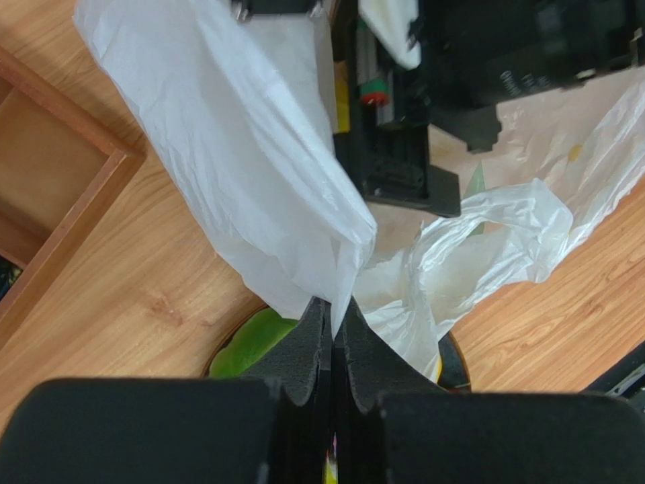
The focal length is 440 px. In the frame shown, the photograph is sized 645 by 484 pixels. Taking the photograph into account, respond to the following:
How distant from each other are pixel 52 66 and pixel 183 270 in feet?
0.513

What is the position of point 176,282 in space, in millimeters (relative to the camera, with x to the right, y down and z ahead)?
(-105, 29, 318)

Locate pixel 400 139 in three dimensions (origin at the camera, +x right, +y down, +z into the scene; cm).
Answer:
(2.9, -3.7, 15.9)

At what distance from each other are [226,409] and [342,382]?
0.147 ft

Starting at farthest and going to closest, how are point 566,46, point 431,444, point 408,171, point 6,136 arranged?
point 6,136 → point 408,171 → point 566,46 → point 431,444

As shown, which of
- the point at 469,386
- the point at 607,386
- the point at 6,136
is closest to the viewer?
the point at 6,136

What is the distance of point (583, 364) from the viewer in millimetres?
376

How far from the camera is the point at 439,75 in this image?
5.77 inches

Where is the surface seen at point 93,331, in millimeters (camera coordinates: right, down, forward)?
(-164, 64, 316)

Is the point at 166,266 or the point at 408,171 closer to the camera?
the point at 408,171

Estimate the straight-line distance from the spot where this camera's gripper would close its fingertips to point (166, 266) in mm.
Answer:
203

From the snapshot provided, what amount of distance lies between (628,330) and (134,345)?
1.361ft

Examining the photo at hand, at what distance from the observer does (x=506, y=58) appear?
141mm

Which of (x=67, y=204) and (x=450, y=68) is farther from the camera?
(x=67, y=204)

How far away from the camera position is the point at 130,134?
298 millimetres

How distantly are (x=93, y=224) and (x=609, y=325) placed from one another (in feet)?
1.389

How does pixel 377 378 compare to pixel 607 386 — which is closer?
pixel 377 378

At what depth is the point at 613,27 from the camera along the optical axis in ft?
0.406

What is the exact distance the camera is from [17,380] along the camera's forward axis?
12.37 inches

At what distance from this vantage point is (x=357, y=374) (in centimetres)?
7.8

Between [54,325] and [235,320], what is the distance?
0.125 meters

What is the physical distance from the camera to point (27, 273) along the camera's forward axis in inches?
10.16

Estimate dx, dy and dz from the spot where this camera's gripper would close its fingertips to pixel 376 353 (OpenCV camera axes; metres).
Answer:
(0.007, 0.003, -0.060)

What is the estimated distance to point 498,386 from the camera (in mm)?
368

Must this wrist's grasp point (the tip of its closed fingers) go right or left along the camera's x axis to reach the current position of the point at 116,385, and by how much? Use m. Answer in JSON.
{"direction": "left", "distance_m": 0.020}

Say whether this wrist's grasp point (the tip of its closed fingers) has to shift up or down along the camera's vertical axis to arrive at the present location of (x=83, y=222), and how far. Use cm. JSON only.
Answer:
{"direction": "up", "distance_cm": 3.3}
